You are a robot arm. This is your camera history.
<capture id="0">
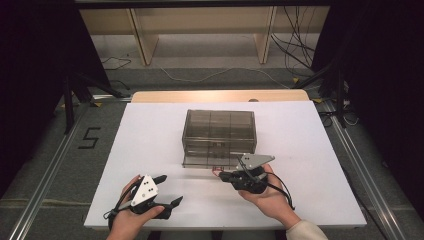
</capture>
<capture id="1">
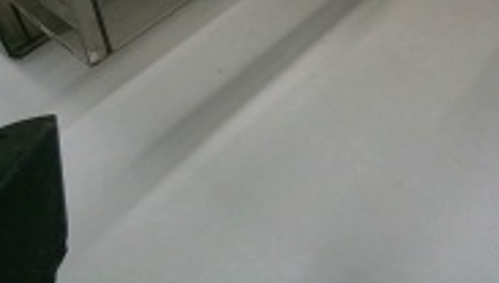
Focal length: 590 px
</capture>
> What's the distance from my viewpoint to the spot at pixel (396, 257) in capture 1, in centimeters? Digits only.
16.7
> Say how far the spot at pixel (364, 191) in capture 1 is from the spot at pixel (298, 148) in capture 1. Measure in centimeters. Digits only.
2.5
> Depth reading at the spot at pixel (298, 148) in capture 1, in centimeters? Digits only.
19.1
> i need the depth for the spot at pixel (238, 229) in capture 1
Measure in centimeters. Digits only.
17.4
